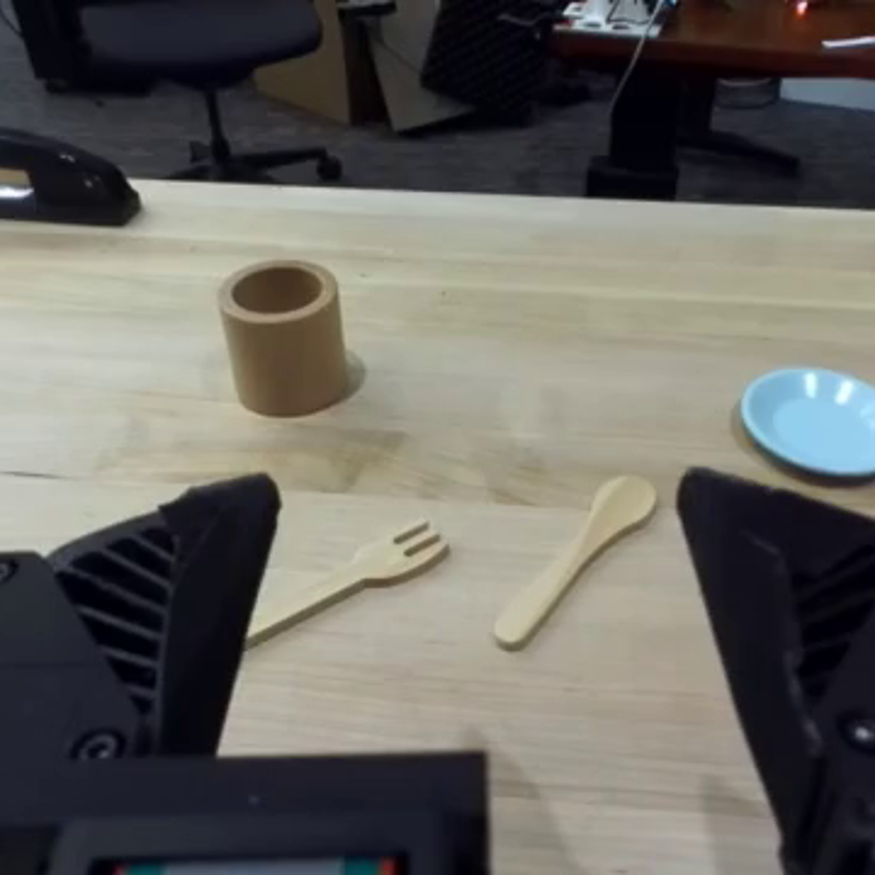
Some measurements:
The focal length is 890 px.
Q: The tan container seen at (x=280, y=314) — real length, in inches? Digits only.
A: 3.1
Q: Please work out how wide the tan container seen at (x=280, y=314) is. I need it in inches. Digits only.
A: 2.2
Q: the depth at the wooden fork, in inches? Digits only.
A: 14.8
